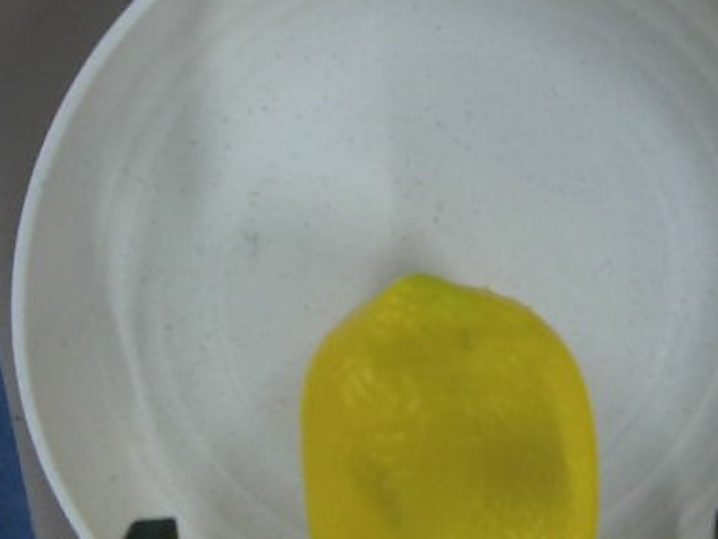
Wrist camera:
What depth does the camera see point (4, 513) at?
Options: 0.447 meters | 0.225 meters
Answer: 0.225 meters
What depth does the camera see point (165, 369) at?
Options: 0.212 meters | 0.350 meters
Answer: 0.212 meters
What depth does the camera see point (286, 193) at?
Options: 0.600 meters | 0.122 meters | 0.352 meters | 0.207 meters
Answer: 0.207 meters
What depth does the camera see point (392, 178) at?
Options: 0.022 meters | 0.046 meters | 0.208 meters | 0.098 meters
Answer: 0.208 meters
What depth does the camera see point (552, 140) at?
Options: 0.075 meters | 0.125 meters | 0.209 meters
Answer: 0.209 meters
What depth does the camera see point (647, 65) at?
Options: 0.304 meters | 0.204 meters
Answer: 0.204 meters
